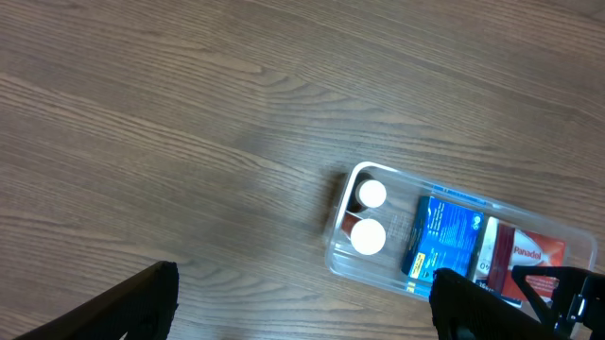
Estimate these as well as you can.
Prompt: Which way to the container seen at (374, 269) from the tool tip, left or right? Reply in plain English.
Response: For alignment with the container, the direction of travel is right.

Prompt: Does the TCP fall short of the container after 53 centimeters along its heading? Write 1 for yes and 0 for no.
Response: 0

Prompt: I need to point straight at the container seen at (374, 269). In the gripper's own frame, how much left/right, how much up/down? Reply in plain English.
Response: The alignment correction needed for the container seen at (374, 269) in gripper coordinates is 10.1 centimeters right and 24.7 centimeters down.

